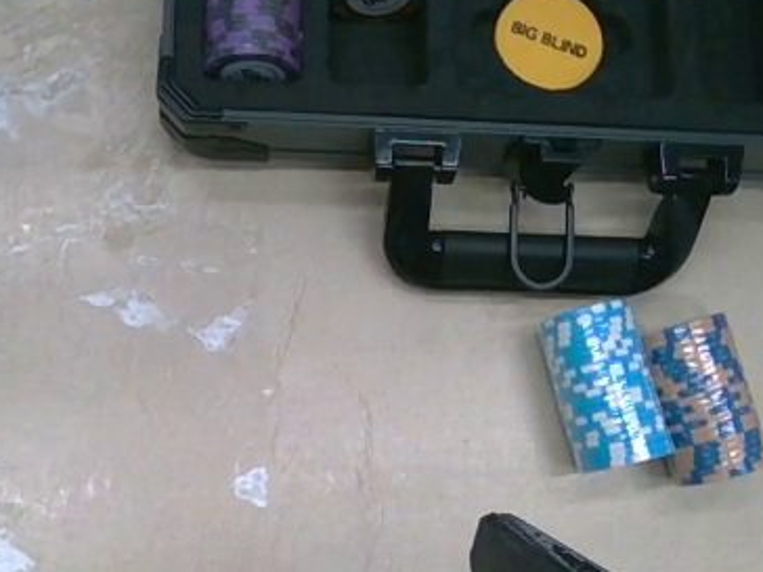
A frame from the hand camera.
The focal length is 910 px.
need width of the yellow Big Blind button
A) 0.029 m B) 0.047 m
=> B) 0.047 m
